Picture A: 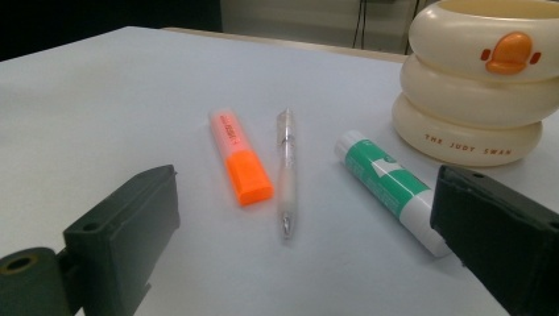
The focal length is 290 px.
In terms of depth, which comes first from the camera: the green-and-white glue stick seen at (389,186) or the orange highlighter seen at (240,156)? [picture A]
The green-and-white glue stick.

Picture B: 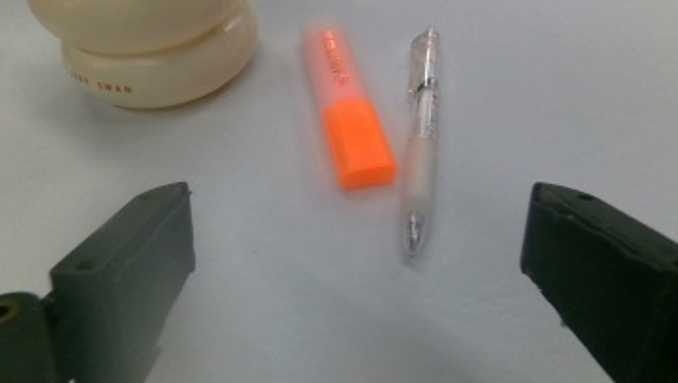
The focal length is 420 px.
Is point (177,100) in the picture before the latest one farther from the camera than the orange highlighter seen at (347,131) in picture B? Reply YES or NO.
YES.

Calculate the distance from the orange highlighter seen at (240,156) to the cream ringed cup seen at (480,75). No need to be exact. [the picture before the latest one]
About 0.16 m.

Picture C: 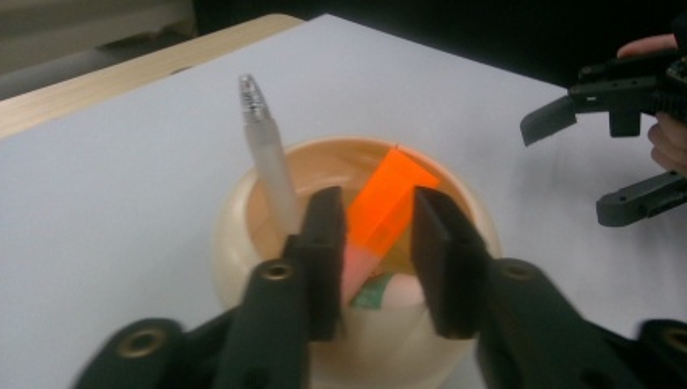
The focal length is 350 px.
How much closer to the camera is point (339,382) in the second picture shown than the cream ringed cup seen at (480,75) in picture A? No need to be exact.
0.04 m.

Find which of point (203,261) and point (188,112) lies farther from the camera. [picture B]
Point (188,112).

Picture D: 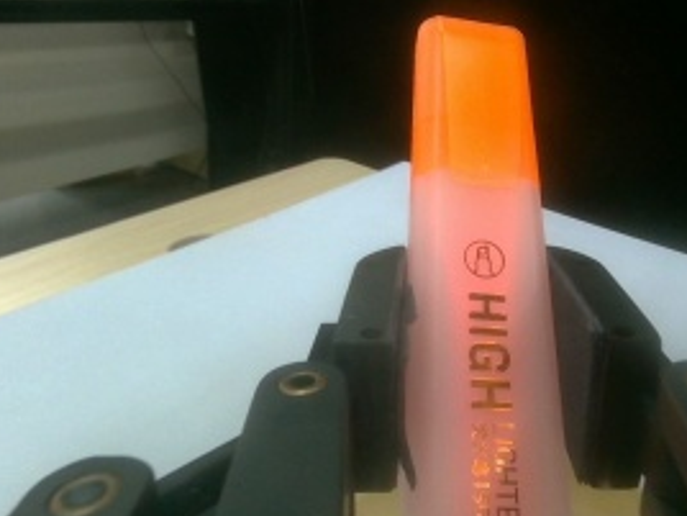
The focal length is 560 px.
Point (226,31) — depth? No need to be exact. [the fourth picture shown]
About 1.41 m.

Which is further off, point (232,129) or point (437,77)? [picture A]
Point (232,129).

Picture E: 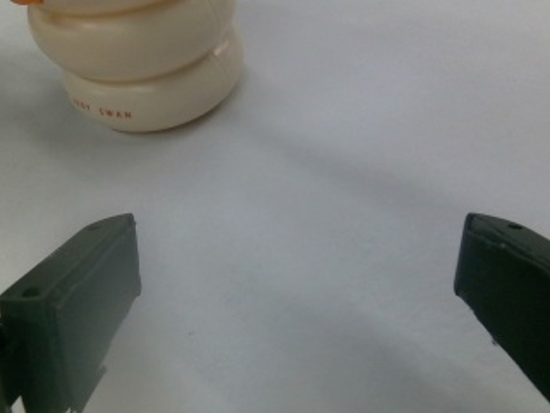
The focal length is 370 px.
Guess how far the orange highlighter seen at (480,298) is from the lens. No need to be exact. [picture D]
About 0.08 m.

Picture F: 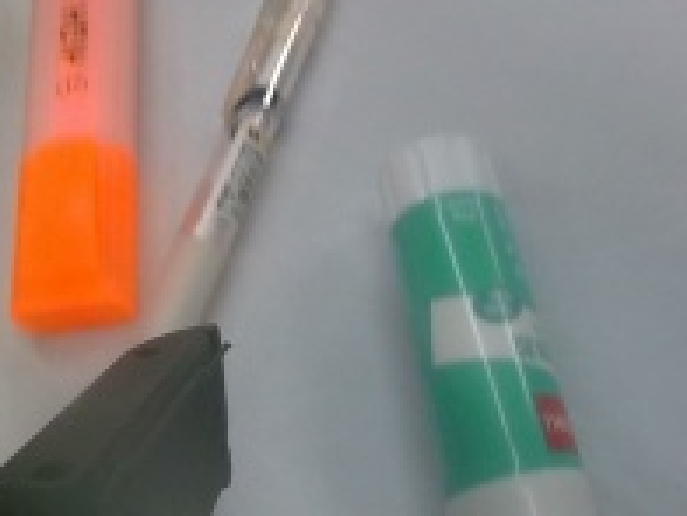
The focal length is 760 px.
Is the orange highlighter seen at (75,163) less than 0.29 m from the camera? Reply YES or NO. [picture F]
YES.

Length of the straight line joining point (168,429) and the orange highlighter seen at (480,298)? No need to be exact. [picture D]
About 0.22 m.

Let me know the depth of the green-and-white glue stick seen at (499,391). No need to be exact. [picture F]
About 0.13 m.

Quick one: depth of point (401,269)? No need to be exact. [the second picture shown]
About 0.15 m.

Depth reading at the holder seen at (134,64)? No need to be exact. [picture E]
About 0.16 m.

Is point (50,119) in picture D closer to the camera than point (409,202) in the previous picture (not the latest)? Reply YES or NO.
NO.

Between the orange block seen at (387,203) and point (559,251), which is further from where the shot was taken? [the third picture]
Point (559,251).

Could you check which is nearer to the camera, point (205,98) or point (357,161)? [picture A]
Point (357,161).

